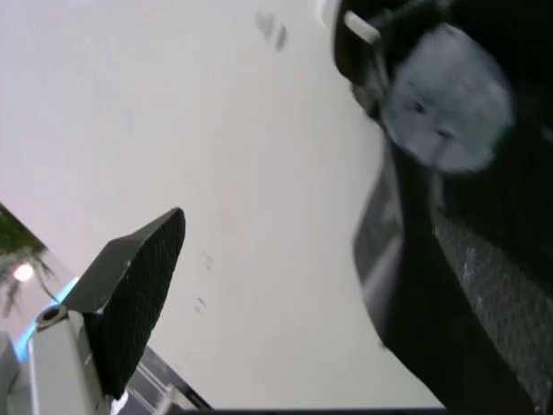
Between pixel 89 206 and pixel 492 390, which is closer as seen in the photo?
pixel 492 390

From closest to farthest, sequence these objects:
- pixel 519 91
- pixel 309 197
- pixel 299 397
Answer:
pixel 519 91 → pixel 309 197 → pixel 299 397

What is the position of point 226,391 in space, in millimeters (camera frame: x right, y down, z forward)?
(-112, 308, 652)

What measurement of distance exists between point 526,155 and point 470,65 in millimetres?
47

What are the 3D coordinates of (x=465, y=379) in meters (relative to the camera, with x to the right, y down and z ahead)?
(0.145, 0.099, 0.223)

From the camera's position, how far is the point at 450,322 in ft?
0.691

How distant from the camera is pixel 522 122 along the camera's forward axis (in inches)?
5.94

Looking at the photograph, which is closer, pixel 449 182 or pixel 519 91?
pixel 519 91

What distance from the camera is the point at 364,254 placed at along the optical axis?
0.260m

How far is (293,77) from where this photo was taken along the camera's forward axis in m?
0.262

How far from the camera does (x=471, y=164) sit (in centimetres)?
16.9

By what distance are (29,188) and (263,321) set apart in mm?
601

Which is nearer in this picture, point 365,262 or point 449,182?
point 449,182

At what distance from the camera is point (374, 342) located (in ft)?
1.181

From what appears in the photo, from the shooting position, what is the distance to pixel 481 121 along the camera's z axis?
0.158 m

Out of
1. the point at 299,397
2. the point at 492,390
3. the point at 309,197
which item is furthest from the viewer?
the point at 299,397

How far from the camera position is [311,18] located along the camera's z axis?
0.766ft

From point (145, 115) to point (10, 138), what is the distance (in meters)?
0.419

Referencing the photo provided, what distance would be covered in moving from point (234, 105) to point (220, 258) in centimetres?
19.6

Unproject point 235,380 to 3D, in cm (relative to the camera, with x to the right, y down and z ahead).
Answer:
(-8.5, 26.6, 60.2)

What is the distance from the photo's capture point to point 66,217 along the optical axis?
0.634 m

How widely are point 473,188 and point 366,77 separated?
0.083m

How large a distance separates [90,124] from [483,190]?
49.5 cm
